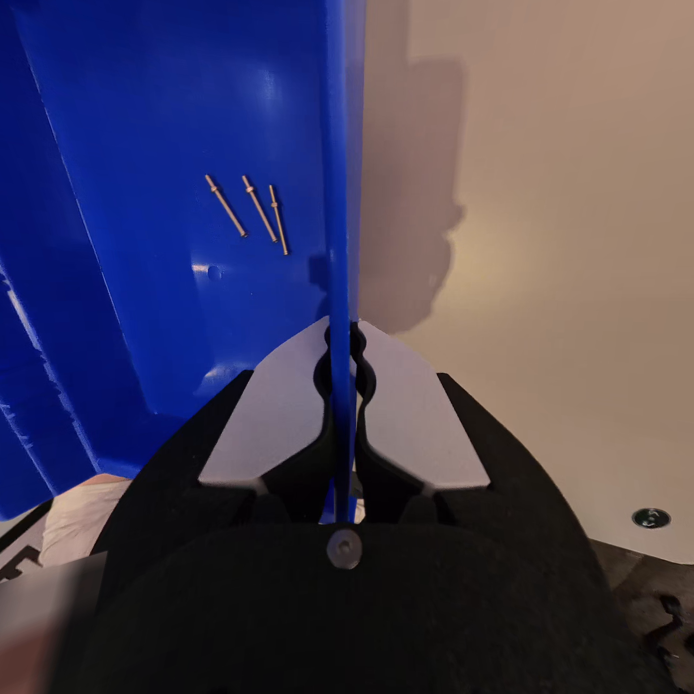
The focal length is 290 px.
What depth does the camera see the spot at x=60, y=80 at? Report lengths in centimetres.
Approximately 15.7 cm.
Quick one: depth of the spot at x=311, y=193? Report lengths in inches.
About 6.0 in.
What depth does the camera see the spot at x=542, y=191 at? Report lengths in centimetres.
Roughly 24.5 cm from the viewpoint.
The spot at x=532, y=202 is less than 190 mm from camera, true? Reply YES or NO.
NO
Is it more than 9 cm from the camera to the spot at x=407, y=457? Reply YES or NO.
NO
